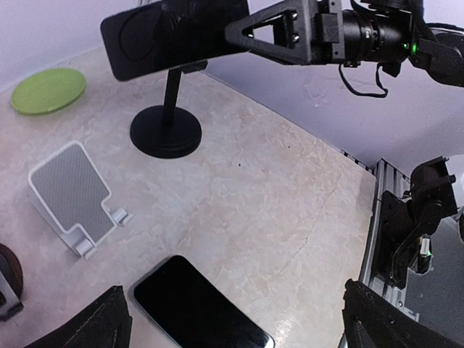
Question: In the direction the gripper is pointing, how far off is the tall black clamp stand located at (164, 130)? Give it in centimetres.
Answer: 29.9 centimetres

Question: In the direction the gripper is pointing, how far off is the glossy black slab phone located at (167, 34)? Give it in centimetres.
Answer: 18.6 centimetres

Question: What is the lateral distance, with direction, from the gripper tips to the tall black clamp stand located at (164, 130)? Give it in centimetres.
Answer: Left: 10.1 centimetres

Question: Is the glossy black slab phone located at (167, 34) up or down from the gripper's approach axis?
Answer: Up

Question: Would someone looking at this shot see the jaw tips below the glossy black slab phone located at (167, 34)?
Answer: Yes

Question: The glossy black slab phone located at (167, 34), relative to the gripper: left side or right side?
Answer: Left

